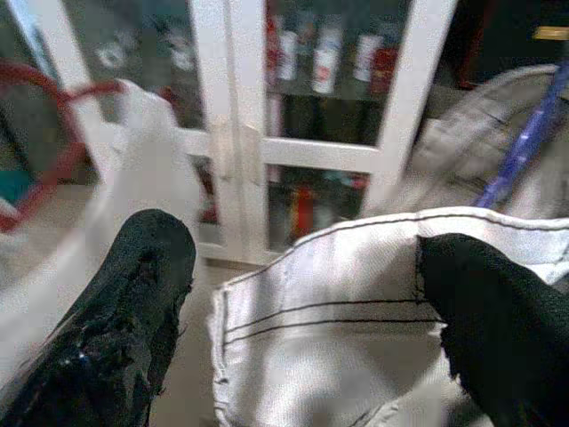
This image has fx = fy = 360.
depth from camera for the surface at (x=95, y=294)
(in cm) about 6.2 cm
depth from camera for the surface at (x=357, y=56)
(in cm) about 70.2 cm
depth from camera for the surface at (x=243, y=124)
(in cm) about 75.1 cm
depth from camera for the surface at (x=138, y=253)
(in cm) about 7.4 cm
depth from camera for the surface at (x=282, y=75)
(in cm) about 73.4 cm
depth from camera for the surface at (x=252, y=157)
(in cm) about 81.0 cm
